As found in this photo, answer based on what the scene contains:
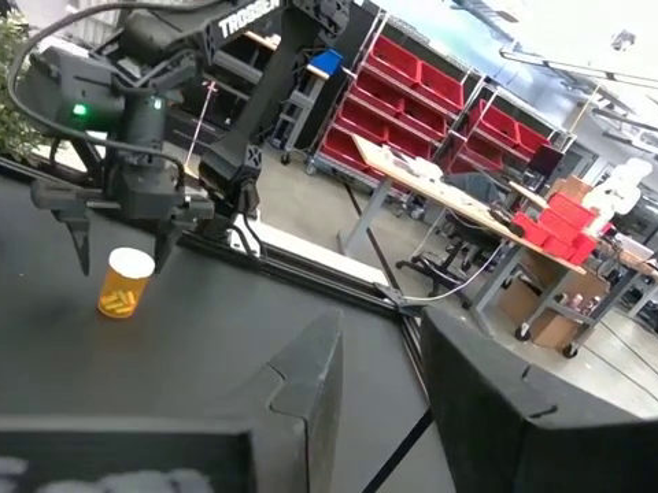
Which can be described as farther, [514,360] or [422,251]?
[422,251]

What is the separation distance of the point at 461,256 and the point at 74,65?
3667mm

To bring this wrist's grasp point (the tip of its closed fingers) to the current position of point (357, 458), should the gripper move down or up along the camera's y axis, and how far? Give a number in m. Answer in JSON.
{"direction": "down", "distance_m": 0.211}

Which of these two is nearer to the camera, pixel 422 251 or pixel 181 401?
pixel 181 401

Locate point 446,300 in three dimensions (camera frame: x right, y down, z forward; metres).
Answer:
(0.880, 0.407, 3.314)

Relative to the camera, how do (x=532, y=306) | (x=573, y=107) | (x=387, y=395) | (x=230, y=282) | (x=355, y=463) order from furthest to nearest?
(x=573, y=107), (x=532, y=306), (x=230, y=282), (x=387, y=395), (x=355, y=463)

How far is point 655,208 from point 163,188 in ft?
19.52

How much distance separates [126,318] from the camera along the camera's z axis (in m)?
0.49

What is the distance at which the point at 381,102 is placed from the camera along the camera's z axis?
4.30 meters

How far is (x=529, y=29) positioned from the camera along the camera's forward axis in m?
4.71

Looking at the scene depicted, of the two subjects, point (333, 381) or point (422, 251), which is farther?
point (422, 251)

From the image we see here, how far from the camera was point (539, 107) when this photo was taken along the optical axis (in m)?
5.04

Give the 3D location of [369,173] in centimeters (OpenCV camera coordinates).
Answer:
(41.5, -75.1, 455.5)

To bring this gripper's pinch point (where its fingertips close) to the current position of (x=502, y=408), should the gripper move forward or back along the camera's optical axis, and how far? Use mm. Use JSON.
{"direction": "back", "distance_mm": 46}

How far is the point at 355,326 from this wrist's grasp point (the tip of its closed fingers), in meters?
0.62

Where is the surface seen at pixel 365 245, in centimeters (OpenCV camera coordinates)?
(28.7, -0.5, 351.0)

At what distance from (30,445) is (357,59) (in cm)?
454.8

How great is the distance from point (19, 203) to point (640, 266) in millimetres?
3781

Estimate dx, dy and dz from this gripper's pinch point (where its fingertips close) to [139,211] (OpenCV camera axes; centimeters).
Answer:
(-19.9, -5.3, 32.9)

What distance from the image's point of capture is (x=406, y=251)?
12.523 feet

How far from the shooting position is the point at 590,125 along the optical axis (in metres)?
5.07

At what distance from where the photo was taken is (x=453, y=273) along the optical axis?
356.5 centimetres

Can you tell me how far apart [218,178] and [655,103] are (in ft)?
18.98

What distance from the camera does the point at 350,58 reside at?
4.23 m

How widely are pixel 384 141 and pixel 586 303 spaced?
2.32 meters

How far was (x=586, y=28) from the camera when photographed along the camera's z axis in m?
4.46

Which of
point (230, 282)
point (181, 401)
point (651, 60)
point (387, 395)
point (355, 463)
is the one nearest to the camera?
point (181, 401)
